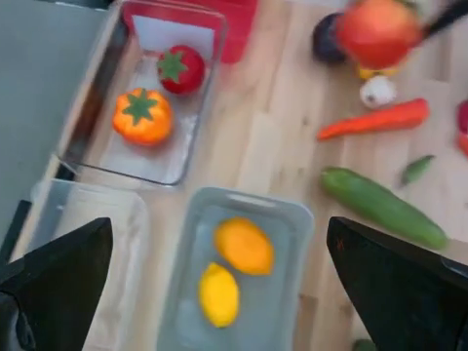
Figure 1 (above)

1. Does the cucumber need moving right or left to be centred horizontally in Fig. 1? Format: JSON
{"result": "left"}
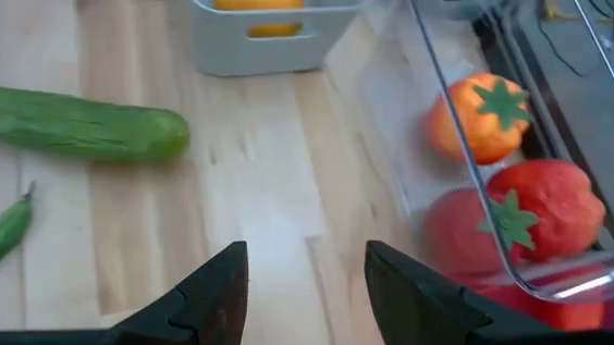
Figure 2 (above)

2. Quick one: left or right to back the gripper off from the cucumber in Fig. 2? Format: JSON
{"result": "right"}
